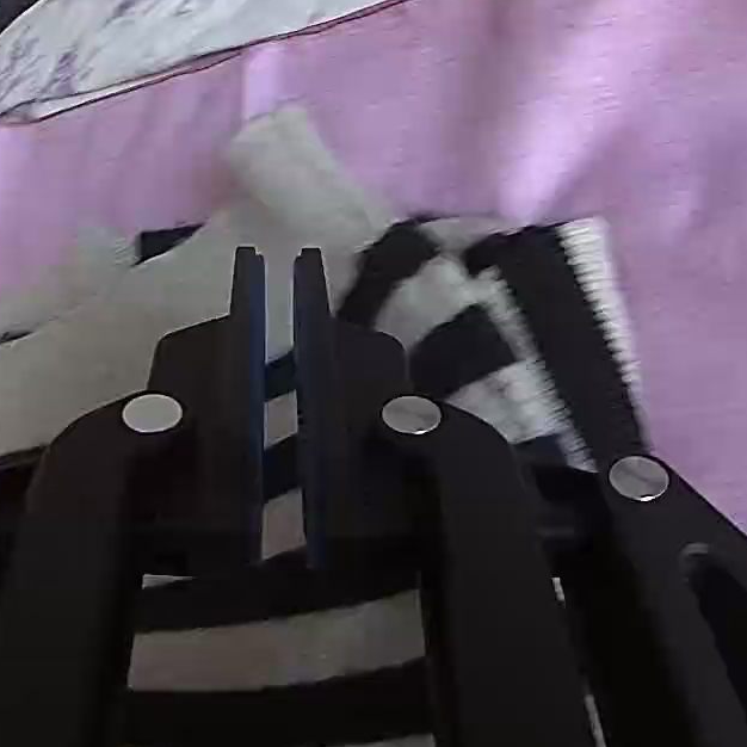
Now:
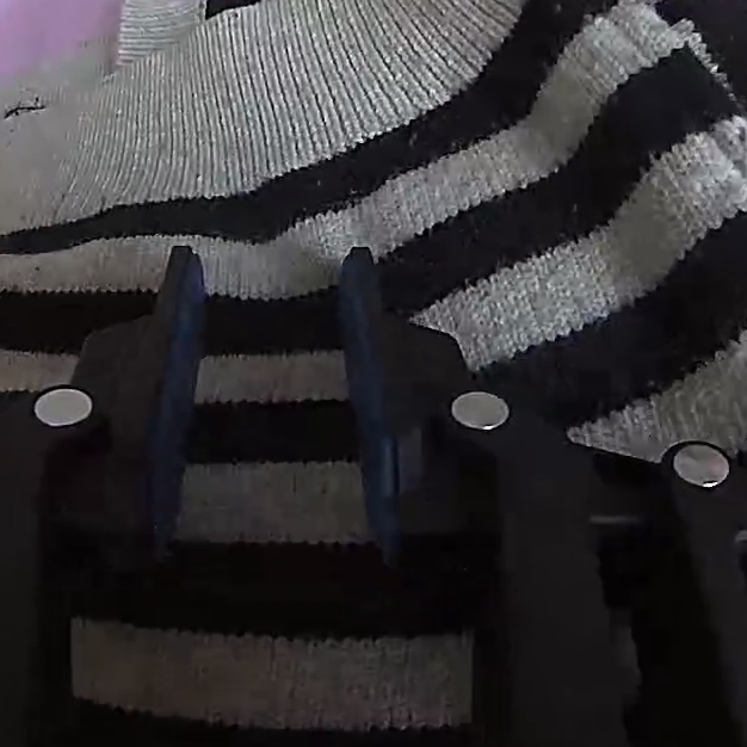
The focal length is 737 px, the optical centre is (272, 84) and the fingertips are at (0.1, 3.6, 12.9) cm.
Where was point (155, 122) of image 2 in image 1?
[108, 356]
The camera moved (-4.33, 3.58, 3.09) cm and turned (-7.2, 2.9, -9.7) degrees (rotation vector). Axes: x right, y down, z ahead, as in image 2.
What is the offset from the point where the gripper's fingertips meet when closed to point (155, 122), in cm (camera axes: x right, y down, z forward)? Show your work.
Same point in image 1: (108, 356)
Lens distortion: too large to triangulate
Estimated depth ≈ 18.6 cm
Right of the camera = (x - centre x) × depth / focal length = (155 - 272) × 18.6 / 737 = -3.0 cm
Down from the camera = (y - centre y) × depth / focal length = (122 - 84) × 18.6 / 737 = 1.0 cm
From the fingertips = (right, down, depth) - fingertips = (-3.0, 1.0, 18.6) - (0.1, 3.6, 12.9) = (-3.1, -2.6, 5.7) cm
Is that point where the fingertips would close? no
